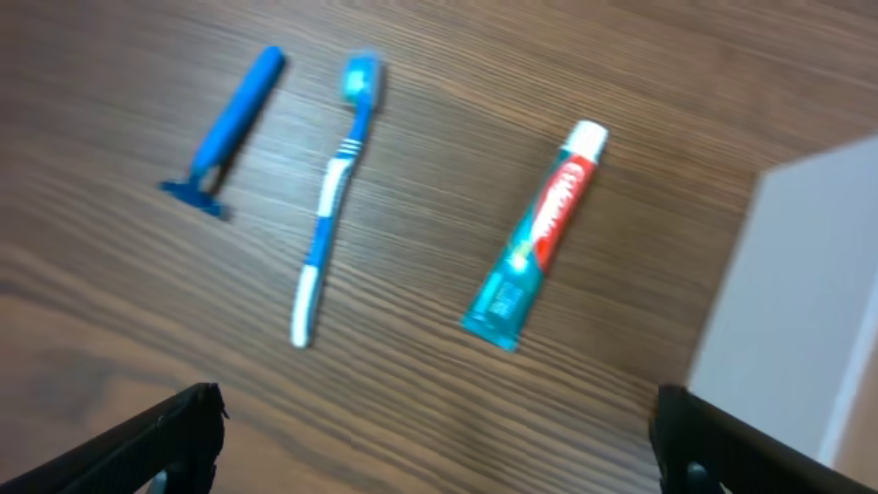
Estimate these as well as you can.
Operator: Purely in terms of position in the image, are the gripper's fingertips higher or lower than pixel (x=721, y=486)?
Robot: Higher
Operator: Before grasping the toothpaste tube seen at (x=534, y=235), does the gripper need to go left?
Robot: No
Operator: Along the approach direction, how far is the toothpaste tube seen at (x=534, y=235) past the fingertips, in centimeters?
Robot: 16.7 cm
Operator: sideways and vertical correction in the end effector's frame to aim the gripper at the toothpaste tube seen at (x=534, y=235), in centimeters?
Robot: Right: 5.6 cm, down: 3.6 cm
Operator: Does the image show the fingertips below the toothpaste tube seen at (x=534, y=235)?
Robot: Yes
